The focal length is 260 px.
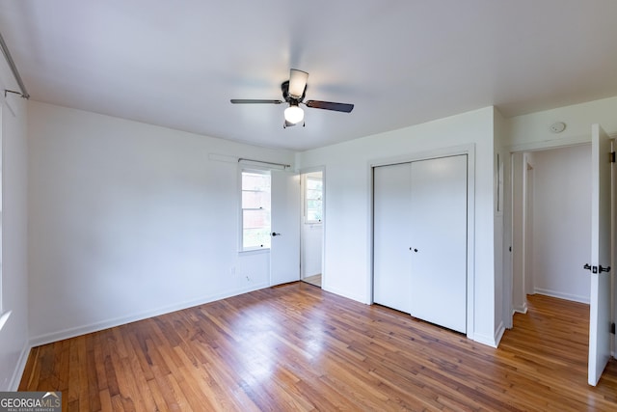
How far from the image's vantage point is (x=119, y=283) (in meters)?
3.13

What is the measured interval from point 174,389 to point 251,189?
9.88 feet

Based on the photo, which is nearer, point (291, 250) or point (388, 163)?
point (388, 163)

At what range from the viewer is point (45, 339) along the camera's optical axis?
267cm

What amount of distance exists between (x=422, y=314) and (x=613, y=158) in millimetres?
2399

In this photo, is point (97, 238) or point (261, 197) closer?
point (97, 238)

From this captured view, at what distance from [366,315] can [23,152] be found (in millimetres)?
4068

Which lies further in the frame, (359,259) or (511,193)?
(359,259)

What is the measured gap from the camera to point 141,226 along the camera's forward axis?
3.29 meters

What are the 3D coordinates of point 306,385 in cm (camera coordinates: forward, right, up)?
(210, -2, -143)

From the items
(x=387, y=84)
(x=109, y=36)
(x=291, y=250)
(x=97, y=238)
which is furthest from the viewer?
(x=291, y=250)

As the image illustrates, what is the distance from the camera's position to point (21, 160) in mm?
2395

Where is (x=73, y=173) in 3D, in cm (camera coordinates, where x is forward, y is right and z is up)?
(286, -255, 36)

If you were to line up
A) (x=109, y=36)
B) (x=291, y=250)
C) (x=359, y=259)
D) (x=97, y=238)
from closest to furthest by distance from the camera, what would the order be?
(x=109, y=36), (x=97, y=238), (x=359, y=259), (x=291, y=250)

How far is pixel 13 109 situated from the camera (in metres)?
2.05

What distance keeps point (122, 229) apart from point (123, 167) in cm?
74

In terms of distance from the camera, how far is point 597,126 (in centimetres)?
207

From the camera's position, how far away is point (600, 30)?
59.7 inches

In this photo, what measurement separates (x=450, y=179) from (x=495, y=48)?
156 centimetres

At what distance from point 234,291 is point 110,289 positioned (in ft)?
5.39

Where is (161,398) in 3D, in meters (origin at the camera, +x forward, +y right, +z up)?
(1.94, -1.09, -1.42)

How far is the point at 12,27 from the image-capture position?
1.53 meters

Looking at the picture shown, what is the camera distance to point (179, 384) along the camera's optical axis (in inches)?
82.7
